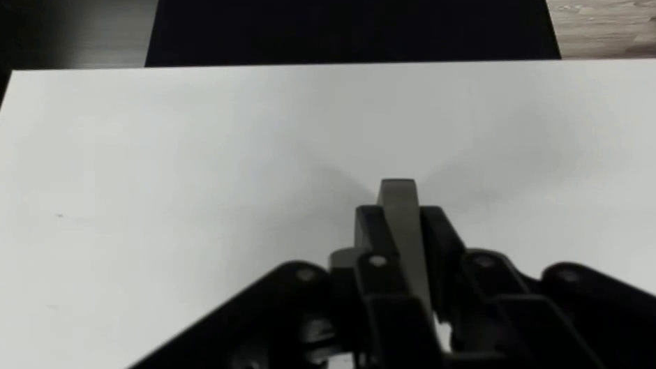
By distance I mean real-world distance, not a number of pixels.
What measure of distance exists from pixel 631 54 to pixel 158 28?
7.747ft

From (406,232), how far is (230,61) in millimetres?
278

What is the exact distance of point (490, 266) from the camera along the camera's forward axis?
0.418 ft

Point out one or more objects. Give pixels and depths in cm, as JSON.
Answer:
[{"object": "grey metallic bar handle", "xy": [399, 195], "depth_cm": 17.3}]

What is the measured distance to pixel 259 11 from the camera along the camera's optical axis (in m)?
0.419

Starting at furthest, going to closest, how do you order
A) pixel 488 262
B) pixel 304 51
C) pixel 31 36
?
pixel 31 36 > pixel 304 51 > pixel 488 262

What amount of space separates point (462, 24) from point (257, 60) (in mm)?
165

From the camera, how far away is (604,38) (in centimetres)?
214.8

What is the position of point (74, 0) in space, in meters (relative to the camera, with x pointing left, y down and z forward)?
(0.329, -0.239, 0.655)

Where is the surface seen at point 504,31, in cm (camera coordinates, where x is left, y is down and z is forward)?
(-13.9, -12.1, 41.2)

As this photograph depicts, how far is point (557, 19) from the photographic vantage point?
2.042 metres

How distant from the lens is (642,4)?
199.2cm

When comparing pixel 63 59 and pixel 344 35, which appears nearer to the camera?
pixel 344 35

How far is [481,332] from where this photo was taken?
113mm

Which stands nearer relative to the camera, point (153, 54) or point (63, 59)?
point (153, 54)

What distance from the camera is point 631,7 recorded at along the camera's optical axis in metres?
2.004

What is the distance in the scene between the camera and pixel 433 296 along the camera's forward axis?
14.6 centimetres

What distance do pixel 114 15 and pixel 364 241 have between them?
0.658 metres
